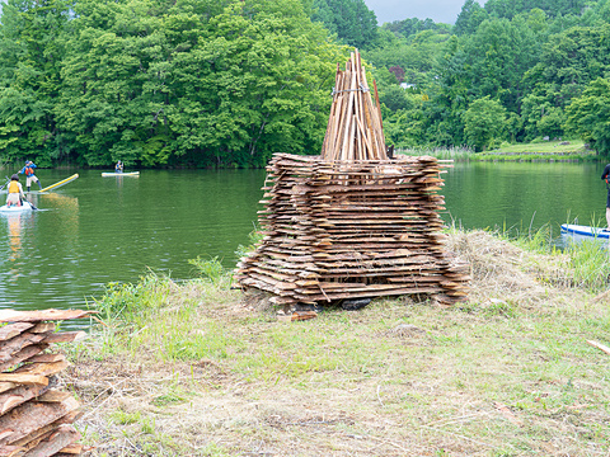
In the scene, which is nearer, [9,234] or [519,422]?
[519,422]

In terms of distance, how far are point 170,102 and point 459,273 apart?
46.7 metres

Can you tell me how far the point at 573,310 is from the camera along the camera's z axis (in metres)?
9.45

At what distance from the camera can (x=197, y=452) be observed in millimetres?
4708

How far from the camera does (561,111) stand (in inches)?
3110

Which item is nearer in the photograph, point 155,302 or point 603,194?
point 155,302

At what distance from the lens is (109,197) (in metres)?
30.0

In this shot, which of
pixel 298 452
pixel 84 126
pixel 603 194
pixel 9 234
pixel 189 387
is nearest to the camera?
pixel 298 452

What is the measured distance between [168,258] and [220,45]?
123ft

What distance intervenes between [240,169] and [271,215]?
44.5 m

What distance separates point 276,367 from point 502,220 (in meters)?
16.9

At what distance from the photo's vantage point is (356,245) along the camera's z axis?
9365mm

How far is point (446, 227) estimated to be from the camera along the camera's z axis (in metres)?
13.9

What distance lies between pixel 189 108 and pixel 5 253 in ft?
121

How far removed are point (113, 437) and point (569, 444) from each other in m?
2.83

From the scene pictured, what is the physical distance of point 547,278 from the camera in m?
11.9

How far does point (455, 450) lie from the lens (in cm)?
492

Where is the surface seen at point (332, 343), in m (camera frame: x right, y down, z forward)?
(0.26, 1.11, 7.67)

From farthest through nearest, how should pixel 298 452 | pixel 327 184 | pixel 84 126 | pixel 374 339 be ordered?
pixel 84 126
pixel 327 184
pixel 374 339
pixel 298 452

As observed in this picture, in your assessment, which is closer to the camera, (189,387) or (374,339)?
(189,387)

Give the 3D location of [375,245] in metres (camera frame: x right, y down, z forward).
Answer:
(0.83, 0.20, 9.46)

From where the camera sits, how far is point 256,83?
52599mm

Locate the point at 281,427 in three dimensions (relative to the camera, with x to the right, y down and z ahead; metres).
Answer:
(-0.16, 1.32, 5.22)
